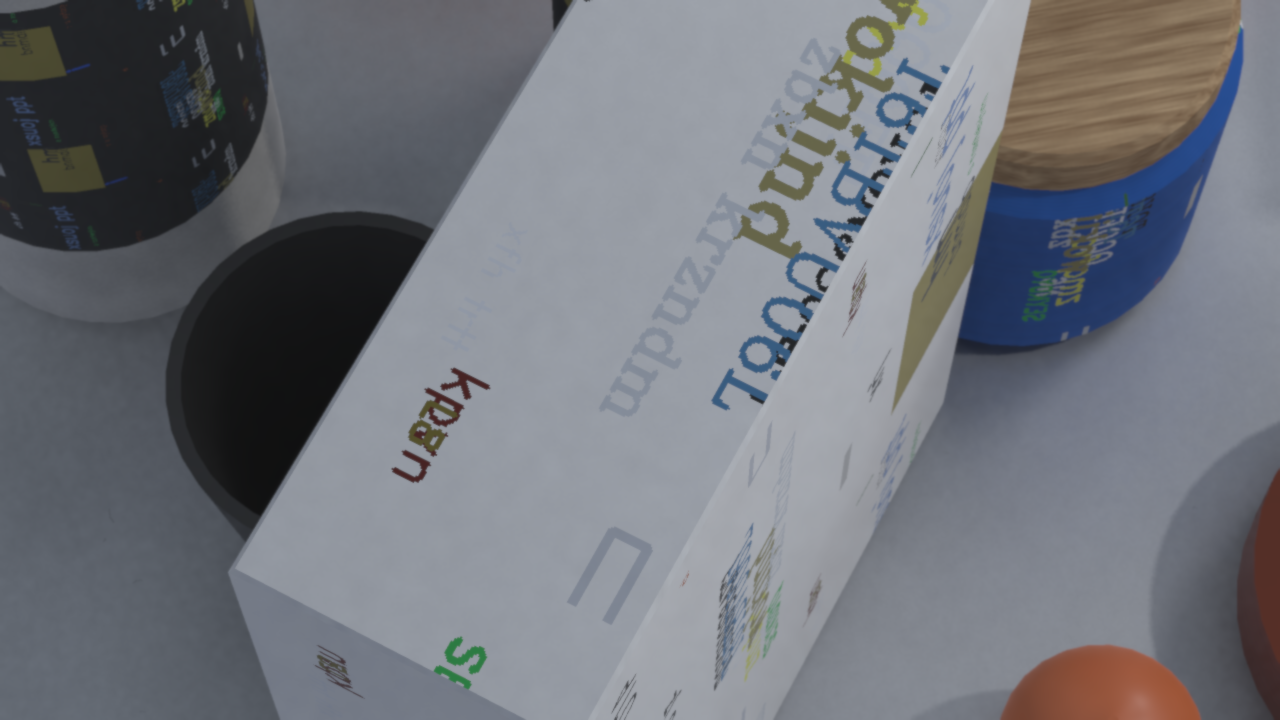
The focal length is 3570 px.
Along the depth axis, the point at column 417, row 42 lies beyond the point at column 937, row 131 by 0.244 m.
From the viewpoint of this photo, the point at column 344, row 641 is 0.527 m away.
Comparing the point at column 914, row 592 and the point at column 463, row 473, the smaller distance from the camera belongs to the point at column 463, row 473.
The range from the camera to the point at column 929, row 194 is 0.595 m.
The range from the camera to the point at column 289, row 474 is 0.531 m.
A string stretched from the point at column 937, row 131 to the point at column 289, row 474 would measure 0.119 m.
